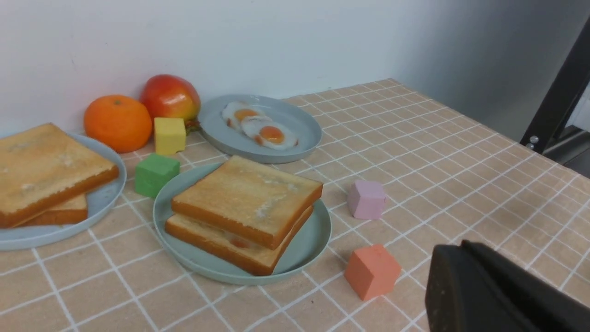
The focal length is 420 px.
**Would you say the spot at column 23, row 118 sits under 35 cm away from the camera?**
No.

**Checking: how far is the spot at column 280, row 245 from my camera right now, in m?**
0.402 m.

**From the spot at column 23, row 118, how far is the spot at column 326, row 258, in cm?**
38.5 cm.

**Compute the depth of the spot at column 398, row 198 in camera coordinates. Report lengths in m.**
0.554 m.

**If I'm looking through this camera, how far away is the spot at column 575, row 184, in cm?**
69.6 cm.

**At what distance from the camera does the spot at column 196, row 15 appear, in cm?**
56.2 cm.

